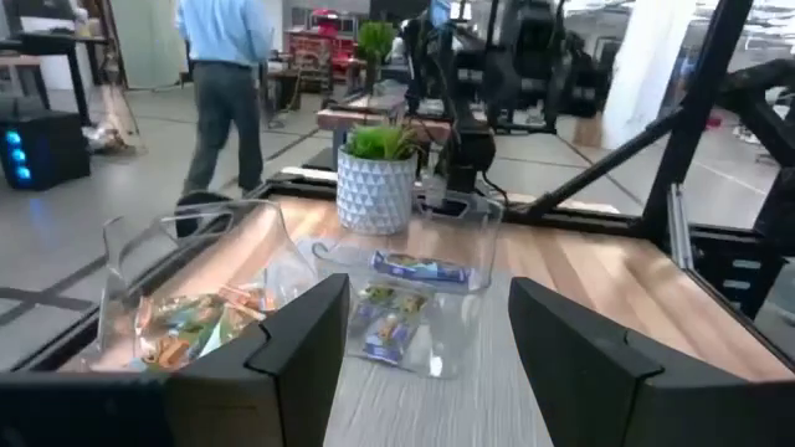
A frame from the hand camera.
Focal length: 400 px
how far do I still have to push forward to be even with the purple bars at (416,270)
I'd say 16.0 inches.

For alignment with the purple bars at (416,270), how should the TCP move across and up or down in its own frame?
Move 0.4 inches right and 7.5 inches down.

